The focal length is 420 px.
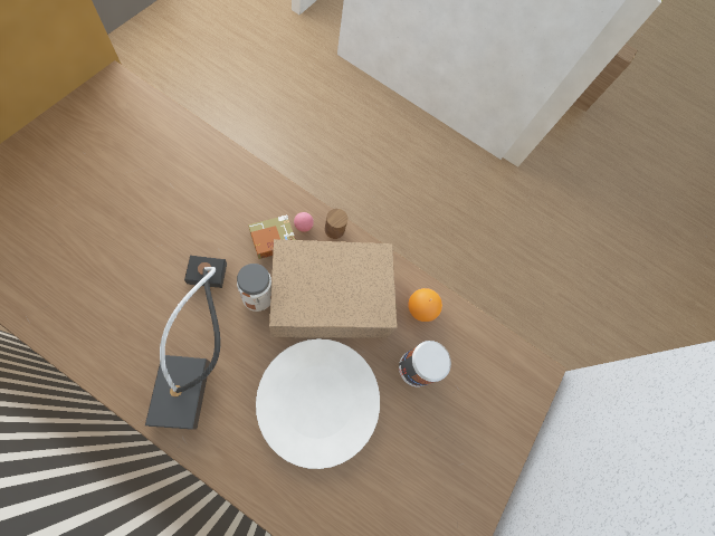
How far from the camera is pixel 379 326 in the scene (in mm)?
787

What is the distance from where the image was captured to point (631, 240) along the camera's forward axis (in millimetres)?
1811

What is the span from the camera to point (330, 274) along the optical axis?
809 mm

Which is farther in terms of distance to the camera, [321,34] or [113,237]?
[321,34]

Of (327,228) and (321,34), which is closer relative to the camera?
(327,228)

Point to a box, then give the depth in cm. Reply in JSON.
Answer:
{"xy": [332, 289], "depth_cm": 79.9}

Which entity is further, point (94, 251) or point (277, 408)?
point (94, 251)

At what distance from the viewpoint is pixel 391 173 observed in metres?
1.75

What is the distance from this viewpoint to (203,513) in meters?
1.00

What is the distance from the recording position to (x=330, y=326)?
0.77 meters

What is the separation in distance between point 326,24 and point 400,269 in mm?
1586

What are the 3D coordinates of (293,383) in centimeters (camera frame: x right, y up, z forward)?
(-12.5, -22.5, 81.9)

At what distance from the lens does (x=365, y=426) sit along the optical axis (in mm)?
800

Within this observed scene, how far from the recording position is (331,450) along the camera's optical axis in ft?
2.56

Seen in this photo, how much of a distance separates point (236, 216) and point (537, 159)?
1496mm

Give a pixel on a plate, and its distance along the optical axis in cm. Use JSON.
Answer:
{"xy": [317, 403], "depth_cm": 81.3}

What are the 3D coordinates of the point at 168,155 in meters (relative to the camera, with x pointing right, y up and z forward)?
(-0.431, 0.255, 0.958)

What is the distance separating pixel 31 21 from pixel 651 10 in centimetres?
150.6

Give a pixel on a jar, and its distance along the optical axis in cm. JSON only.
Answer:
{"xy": [255, 286], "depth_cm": 75.3}

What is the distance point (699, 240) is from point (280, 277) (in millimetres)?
1984
